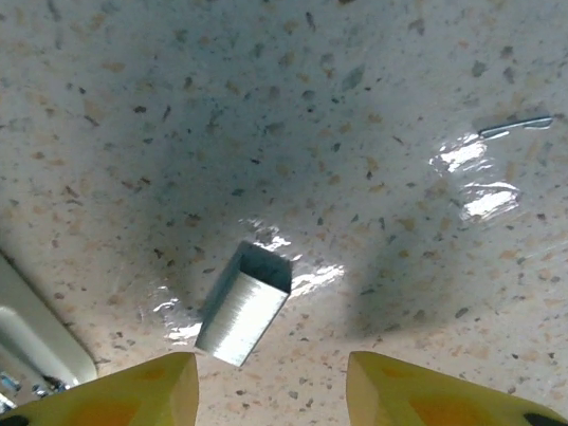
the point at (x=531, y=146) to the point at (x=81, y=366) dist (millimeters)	111
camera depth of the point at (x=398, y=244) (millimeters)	88
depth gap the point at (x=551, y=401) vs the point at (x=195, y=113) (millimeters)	32
